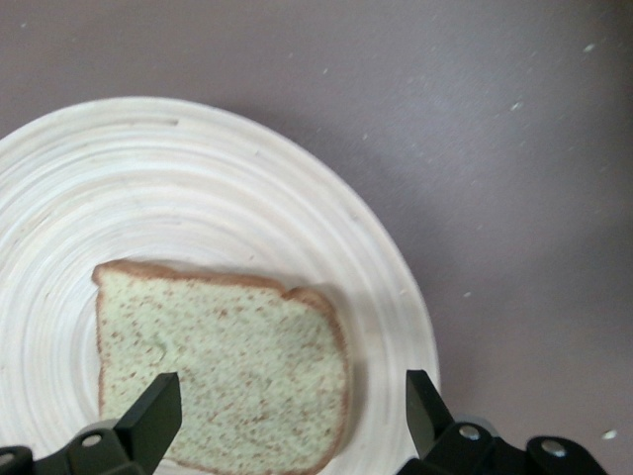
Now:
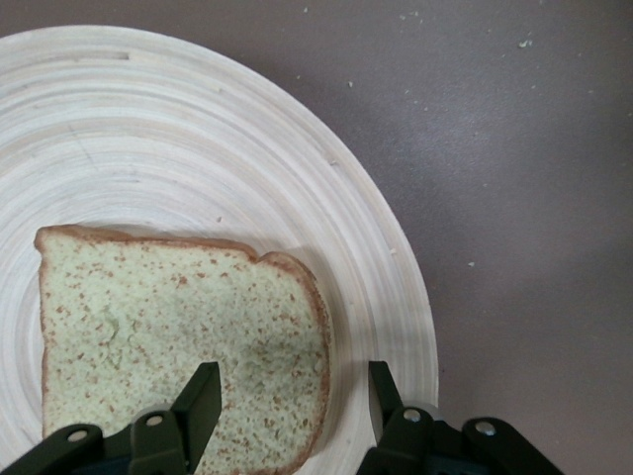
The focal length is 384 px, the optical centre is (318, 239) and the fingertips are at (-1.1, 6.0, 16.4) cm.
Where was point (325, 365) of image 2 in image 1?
[346, 385]
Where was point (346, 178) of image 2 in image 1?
[365, 230]
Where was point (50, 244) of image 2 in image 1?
[106, 279]
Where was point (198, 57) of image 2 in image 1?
[239, 125]
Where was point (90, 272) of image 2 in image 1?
[142, 304]
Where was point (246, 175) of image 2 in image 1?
[277, 222]
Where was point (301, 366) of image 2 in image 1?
[325, 385]
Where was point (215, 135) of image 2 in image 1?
[250, 188]
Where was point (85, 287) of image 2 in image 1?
[137, 316]
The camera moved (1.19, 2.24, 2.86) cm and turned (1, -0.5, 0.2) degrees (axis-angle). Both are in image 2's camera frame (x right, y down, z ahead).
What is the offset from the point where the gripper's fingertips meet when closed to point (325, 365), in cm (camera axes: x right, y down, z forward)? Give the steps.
Match in image 1: (346, 385)
Lens distortion: small
With the camera's turn undone = (346, 385) rotated by (-1, 0.5, -0.2) degrees = (350, 393)
Shift in y = 393 - 365 = 28 px
Pixels from centre = 393 - 239 = 154 px
Depth = (focal length * move down - pixels from centre * move ahead) / shift = (384 * 2.24 - 154 * 2.86) / 28 = (860.16 - 440.44) / 28 = 419.72 / 28 = 15.0 cm
Right of the camera = (x - centre x) * depth / focal length = (325 - 318) * 15.0 / 384 = 0.3 cm
Down from the camera = (y - centre y) * depth / focal length = (365 - 239) * 15.0 / 384 = 4.9 cm
From the fingertips = (right, down, depth) - fingertips = (0.3, 4.9, 15.0) - (-1.1, 6.0, 16.4) = (1.4, -1.1, -1.4) cm
Is that point where the fingertips would close? maybe
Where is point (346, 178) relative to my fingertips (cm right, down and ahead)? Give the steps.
Match in image 1: (365, 230)
Lens distortion: small
With the camera's turn undone = (365, 230) rotated by (-1, 0.5, -0.2) degrees = (368, 237)
Shift in y = 237 - 178 = 59 px
Pixels from centre = 237 - 239 = -2 px
Depth = (focal length * move down - pixels from centre * move ahead) / shift = (384 * 2.24 - (-2) * 2.86) / 59 = (860.16 - (-5.72)) / 59 = 865.88 / 59 = 14.7 cm
Right of the camera = (x - centre x) * depth / focal length = (346 - 318) * 14.7 / 384 = 1.1 cm
Down from the camera = (y - centre y) * depth / focal length = (178 - 239) * 14.7 / 384 = -2.3 cm
From the fingertips = (right, down, depth) - fingertips = (1.1, -2.3, 14.7) - (-1.1, 6.0, 16.4) = (2.2, -8.3, -1.7) cm
Is that point where the fingertips would close? no
